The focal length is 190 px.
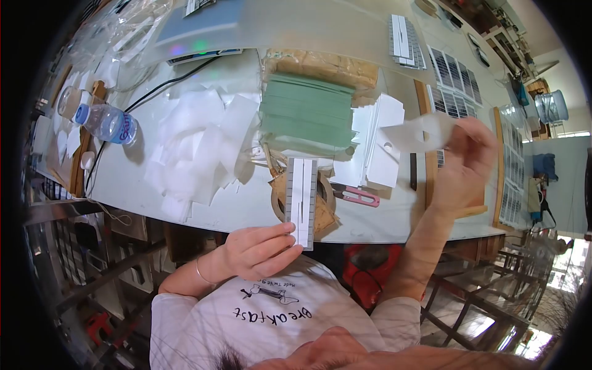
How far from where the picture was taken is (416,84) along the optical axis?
0.354 m

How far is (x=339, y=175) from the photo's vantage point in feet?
1.054

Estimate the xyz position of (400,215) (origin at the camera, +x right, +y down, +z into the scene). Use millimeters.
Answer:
(180, 53, 349)

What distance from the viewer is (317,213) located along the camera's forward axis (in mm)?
270

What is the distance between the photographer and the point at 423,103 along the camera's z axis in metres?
0.341

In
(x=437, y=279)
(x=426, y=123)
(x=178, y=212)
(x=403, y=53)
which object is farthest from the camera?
(x=437, y=279)

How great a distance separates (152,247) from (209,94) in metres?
0.753

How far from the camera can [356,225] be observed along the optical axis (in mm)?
334

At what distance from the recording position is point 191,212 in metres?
0.279

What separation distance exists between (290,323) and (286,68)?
38.5cm

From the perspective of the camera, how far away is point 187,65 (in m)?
0.261

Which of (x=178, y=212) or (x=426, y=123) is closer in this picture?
(x=426, y=123)

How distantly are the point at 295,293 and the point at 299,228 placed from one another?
0.123 m

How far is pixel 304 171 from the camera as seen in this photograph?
26.2 centimetres

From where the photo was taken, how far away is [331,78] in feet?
0.847

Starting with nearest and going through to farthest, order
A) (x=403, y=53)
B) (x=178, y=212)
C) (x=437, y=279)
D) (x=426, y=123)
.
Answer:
(x=426, y=123) < (x=403, y=53) < (x=178, y=212) < (x=437, y=279)

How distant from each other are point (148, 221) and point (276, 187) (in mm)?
743

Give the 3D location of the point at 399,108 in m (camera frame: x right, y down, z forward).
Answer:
(0.156, -0.144, 0.287)

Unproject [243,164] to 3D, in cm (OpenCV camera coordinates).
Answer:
(-10.9, -4.1, 29.0)

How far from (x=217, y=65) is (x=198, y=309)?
1.443ft

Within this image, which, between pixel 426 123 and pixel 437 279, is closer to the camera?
pixel 426 123

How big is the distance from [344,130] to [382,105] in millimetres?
85
